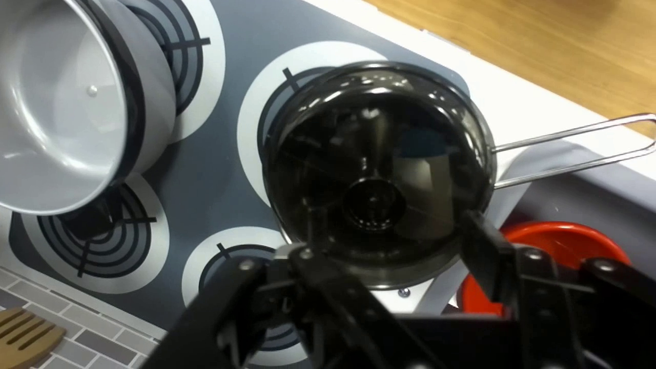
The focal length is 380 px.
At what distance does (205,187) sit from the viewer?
0.833ft

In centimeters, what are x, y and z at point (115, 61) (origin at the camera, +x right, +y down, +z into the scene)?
(-9.8, -5.8, 17.4)

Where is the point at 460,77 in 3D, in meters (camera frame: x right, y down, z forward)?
(0.073, -0.060, 0.205)

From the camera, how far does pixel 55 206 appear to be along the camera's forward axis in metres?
0.204

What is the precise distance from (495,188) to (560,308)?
0.136m

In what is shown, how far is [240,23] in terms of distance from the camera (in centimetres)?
21.4

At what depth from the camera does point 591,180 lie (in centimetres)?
20.9

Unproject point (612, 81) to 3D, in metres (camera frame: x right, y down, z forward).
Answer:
(0.492, -0.181, 0.651)

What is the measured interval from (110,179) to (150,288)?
132 mm

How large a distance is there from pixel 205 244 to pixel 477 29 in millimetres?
609

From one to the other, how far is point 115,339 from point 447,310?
0.826 feet

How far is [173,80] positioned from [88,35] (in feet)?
0.195

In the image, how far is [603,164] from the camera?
0.200 meters

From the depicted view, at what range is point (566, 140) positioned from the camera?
0.203m

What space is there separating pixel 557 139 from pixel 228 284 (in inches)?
7.44

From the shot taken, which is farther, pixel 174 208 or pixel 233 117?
pixel 174 208

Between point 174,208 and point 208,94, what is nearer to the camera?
point 208,94

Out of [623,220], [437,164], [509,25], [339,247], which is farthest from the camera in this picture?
[509,25]

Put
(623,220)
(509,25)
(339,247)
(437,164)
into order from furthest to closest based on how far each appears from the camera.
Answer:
1. (509,25)
2. (623,220)
3. (339,247)
4. (437,164)

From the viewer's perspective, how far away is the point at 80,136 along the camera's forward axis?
0.252m

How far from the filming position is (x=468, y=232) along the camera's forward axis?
159 mm

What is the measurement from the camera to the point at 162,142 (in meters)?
0.229

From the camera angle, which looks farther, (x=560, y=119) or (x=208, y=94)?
(x=208, y=94)
